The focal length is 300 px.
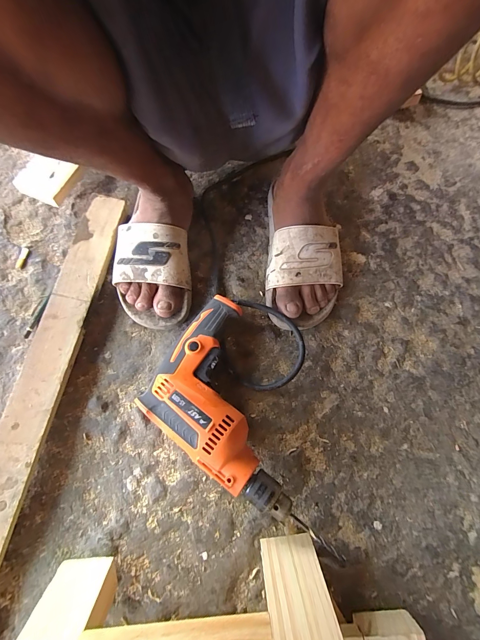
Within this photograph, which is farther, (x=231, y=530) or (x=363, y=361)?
(x=363, y=361)

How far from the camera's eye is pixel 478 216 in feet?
1.615

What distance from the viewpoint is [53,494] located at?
1.152 feet

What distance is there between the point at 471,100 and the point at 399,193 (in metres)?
0.304

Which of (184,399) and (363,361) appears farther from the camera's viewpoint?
(363,361)

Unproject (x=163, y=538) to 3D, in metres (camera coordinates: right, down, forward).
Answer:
(-0.085, 0.244, 0.334)

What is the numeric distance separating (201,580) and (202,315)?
0.952ft

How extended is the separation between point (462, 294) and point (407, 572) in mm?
367

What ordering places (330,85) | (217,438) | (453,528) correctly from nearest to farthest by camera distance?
(330,85), (217,438), (453,528)

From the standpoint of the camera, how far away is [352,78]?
22.9 centimetres

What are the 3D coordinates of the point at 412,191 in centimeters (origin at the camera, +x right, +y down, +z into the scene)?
(29.2, -21.7, 50.5)

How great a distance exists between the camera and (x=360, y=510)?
1.139 feet

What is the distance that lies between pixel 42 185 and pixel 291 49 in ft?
1.373

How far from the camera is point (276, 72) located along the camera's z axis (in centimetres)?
26.1

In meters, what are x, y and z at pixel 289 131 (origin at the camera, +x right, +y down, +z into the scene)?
(0.055, -0.209, 0.333)

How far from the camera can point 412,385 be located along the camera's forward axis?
1.304ft

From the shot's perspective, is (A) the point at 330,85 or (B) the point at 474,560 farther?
(B) the point at 474,560

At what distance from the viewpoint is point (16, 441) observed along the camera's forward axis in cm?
34.0

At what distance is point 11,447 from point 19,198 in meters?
0.397

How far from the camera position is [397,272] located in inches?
17.87

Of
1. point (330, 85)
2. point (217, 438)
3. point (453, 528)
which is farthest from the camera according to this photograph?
point (453, 528)

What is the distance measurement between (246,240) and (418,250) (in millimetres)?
269

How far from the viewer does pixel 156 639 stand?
235 millimetres
